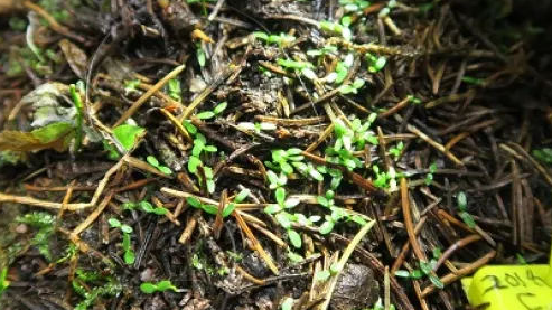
Question: What is the Euclidean distance between the spot at pixel [488, 116] and the small stick at [410, 222]?
A. 3.6 cm
B. 2.6 cm
Answer: A

Question: How far back from the lens is the small stick at [410, 222]?
A. 21.7 cm
B. 14.4 cm
C. 32.8 cm
D. 9.5 cm
Answer: B

Question: Say the depth of the spot at pixel [488, 116].
A. 27.9 cm
B. 16.1 cm
Answer: B

Question: How far back from the lens is the spot at pixel [180, 297]?
A. 8.5 cm
B. 13.1 cm
Answer: B

Question: Depth estimate for the spot at pixel [103, 241], please.
A. 58.5 cm
B. 13.8 cm
C. 28.5 cm
D. 120.4 cm
Answer: B

Question: Report the depth value at the spot at pixel [90, 299].
A. 13.2 cm
B. 23.6 cm
C. 42.2 cm
D. 7.4 cm
Answer: A

Question: Tell me the distance between the spot at pixel [90, 299] and the spot at pixel [103, 241].
Answer: 1.2 cm.

